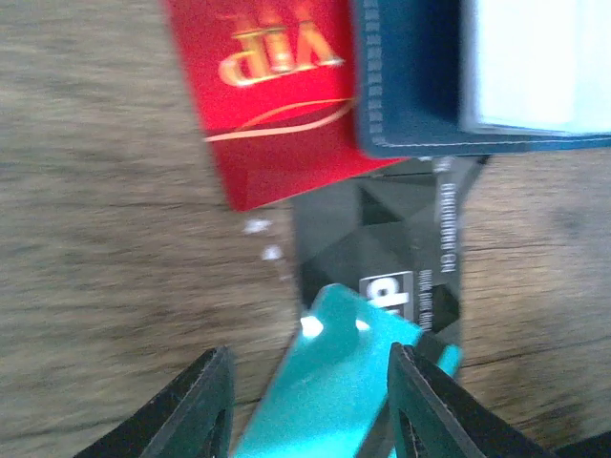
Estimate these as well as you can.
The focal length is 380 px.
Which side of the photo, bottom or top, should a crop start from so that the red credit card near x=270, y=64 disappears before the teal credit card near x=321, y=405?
Top.

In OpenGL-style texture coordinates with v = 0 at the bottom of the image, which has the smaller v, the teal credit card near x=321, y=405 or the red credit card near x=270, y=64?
The teal credit card.

